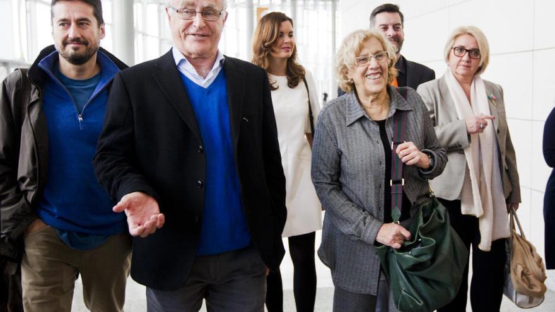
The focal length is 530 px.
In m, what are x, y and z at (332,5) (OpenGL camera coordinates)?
(2.23, 6.07, -21.47)

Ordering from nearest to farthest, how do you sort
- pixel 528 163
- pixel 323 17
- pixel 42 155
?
pixel 42 155, pixel 528 163, pixel 323 17

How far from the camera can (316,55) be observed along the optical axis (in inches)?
837

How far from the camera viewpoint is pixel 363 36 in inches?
93.3

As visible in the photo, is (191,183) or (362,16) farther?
(362,16)

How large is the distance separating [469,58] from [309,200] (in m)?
1.20

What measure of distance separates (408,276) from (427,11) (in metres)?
5.01

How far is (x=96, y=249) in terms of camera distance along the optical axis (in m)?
2.44

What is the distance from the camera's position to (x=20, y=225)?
2314 millimetres

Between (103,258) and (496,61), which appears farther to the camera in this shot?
(496,61)

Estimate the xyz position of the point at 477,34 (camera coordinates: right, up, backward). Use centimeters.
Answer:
(107, 65, -284)

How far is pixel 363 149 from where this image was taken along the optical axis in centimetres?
227

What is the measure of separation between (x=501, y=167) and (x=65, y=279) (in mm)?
2325

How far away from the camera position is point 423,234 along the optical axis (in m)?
2.14

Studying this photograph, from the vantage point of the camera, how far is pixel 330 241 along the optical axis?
2.46 m

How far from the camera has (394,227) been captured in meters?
2.19

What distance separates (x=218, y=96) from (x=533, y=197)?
11.2ft

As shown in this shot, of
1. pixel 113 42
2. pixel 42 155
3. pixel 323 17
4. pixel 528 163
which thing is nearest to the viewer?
pixel 42 155

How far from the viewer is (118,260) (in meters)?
2.52

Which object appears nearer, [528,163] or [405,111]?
[405,111]

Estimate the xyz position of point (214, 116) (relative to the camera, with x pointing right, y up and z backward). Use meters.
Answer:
(-0.23, 0.14, -1.90)

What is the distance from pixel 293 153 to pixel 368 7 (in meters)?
6.63

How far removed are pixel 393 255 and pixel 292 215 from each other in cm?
99
